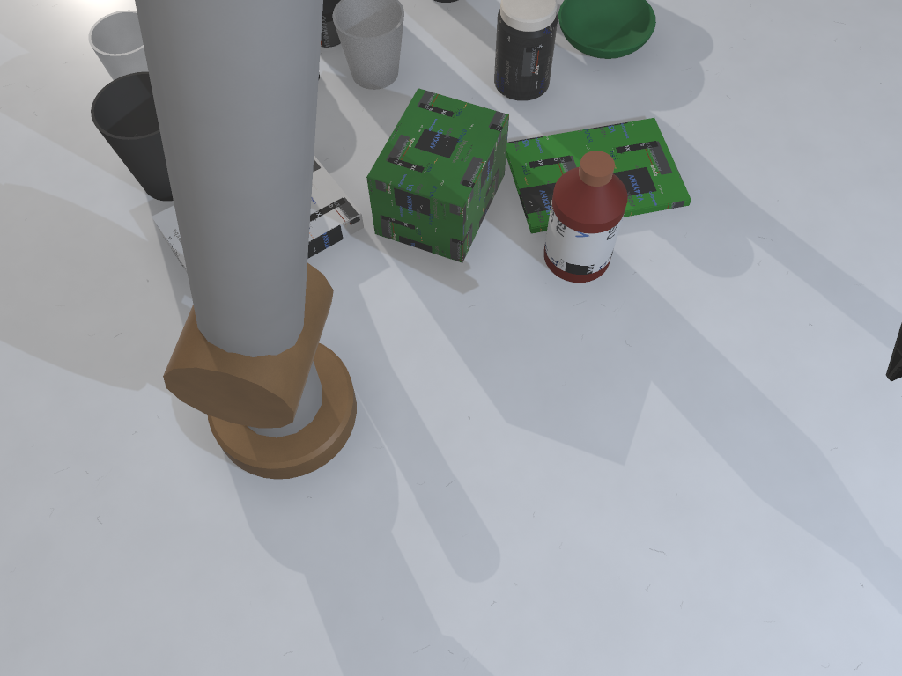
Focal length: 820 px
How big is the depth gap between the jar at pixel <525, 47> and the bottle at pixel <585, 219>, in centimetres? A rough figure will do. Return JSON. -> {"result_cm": 13}
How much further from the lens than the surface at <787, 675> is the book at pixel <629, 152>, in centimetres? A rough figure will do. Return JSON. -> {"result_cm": 25}
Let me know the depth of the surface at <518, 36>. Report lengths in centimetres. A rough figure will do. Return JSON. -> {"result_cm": 86}
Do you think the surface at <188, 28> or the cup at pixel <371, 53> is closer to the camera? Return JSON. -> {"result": "surface at <188, 28>"}
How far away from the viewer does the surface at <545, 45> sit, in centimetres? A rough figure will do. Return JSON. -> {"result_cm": 87}
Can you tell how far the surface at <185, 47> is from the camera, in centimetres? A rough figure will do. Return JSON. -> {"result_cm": 32}
